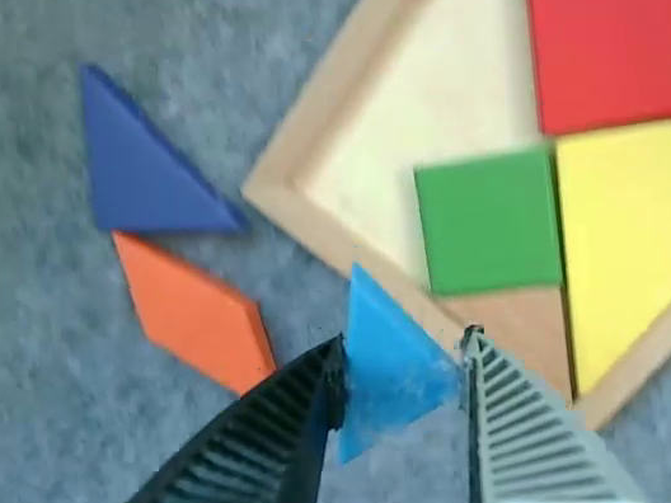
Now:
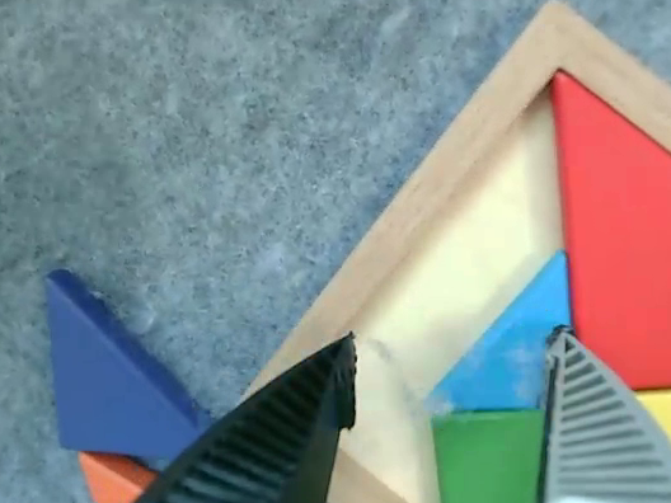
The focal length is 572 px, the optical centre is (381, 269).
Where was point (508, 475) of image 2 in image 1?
[486, 216]
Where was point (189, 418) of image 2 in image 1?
[209, 193]
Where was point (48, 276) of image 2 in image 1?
[85, 68]
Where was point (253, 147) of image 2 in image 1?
out of view
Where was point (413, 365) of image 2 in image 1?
[403, 134]
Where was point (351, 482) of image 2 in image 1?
[351, 241]
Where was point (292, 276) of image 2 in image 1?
[295, 61]
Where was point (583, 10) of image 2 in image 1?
out of view
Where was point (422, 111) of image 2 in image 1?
out of view
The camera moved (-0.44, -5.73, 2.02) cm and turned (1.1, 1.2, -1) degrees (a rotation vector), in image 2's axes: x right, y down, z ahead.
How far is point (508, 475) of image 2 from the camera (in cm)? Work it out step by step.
Same point in image 1: (486, 216)
Lens distortion: small
Corrected for the turn = (486, 216) rotated by (-1.1, -1.2, 1) degrees = (474, 229)
Disparity in y = 229 - 475 = -246 px
Pixels from centre = 229 - 269 = -40 px
Depth = (focal length · move down - pixels from centre · move ahead) / disparity = (572 · (-5.73) - (-40) · 2.02) / (-246) = (-3277.56 - (-80.8)) / (-246) = -3196.76 / (-246) = 13.0 cm
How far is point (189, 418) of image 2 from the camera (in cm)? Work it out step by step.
Same point in image 1: (209, 193)
Lens distortion: small
Corrected for the turn = (209, 193) rotated by (-1.1, -1.2, 1) degrees = (198, 201)
Disparity in y = 201 - 418 = -217 px
Pixels from centre = 201 - 269 = -68 px
Depth = (focal length · move down - pixels from centre · move ahead) / disparity = (572 · (-5.73) - (-68) · 2.02) / (-217) = (-3277.56 - (-137.36)) / (-217) = -3140.2 / (-217) = 14.5 cm
